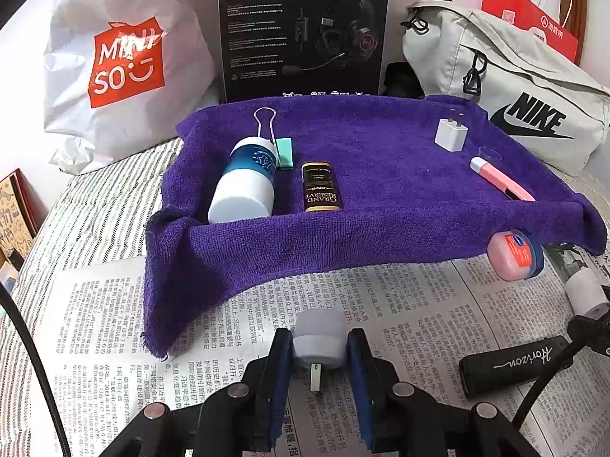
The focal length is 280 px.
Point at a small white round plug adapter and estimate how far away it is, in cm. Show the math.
Location: (318, 338)
Edge pixels: (293, 350), (345, 350)
Span in pixels = 345 - 293 = 52 px
Actual span ≈ 2.1 cm
Distance = focal length × actual span / span in pixels = 280 × 2.1 / 52 = 11.3 cm
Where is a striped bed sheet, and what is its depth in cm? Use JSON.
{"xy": [107, 212], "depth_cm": 19.1}
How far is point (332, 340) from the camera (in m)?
0.110
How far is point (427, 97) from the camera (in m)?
0.298
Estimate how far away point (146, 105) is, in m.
0.210
